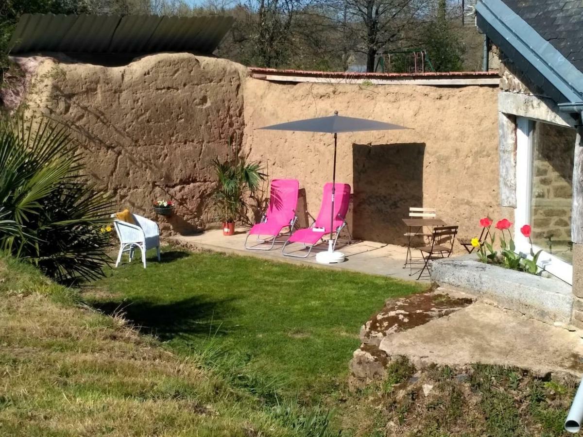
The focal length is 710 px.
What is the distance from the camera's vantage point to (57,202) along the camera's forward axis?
6.55 meters

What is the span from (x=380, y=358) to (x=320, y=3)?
17330 mm

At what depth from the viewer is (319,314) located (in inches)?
313

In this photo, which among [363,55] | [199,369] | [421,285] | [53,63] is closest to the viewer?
[199,369]

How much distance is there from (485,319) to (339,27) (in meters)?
17.0

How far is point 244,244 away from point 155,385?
7.61 meters

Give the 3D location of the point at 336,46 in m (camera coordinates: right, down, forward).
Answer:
(1.33, -5.11, 21.02)

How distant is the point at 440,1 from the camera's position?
20531 mm

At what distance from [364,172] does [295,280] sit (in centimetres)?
273

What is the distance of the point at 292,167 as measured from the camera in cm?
1227

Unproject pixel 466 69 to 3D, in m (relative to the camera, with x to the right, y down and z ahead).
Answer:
(4.90, -4.19, 19.88)

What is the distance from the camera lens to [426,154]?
35.1 ft

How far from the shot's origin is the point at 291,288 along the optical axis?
910cm

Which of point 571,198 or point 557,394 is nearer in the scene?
point 557,394

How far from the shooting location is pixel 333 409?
527 centimetres

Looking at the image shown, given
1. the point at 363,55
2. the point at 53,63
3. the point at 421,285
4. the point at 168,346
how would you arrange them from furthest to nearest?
the point at 363,55
the point at 53,63
the point at 421,285
the point at 168,346

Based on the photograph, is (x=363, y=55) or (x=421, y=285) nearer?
(x=421, y=285)

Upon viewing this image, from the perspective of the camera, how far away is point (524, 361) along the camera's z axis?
4.76 metres

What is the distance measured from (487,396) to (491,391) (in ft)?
0.16

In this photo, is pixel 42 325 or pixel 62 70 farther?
pixel 62 70

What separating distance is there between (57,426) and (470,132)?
26.7 feet

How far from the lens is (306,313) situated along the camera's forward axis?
7.99 m

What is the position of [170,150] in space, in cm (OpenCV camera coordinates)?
(-208, -116, 1217)
